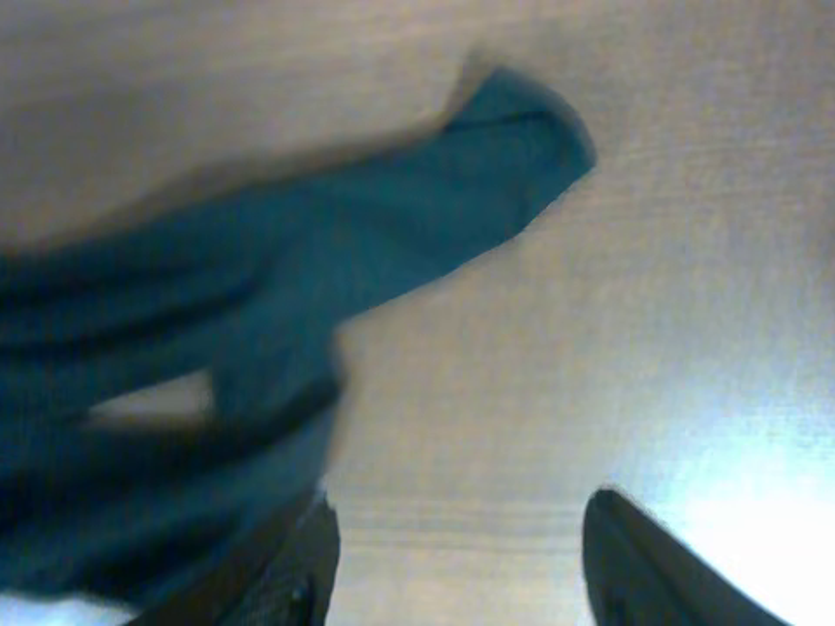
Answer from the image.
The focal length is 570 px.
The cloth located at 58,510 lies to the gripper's left.
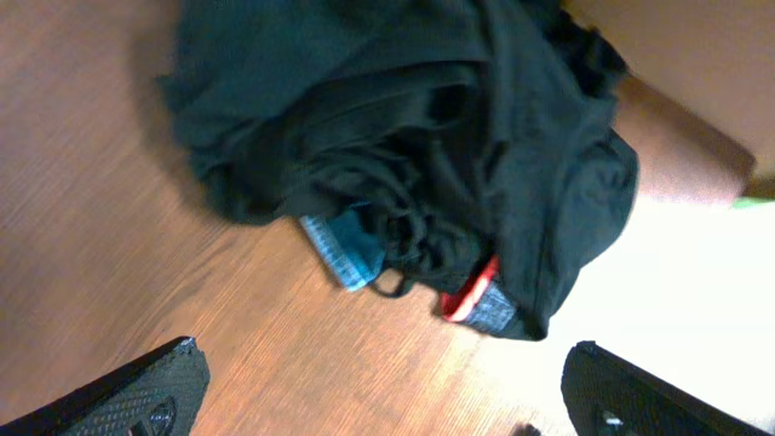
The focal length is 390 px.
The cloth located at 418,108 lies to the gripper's right.
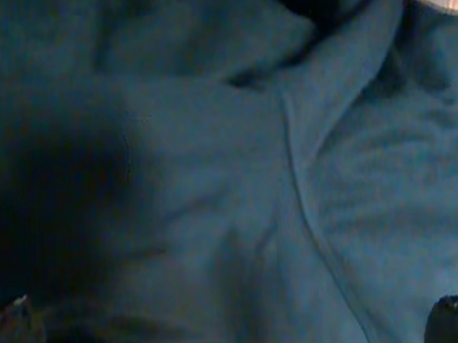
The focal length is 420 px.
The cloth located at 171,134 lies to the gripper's left.
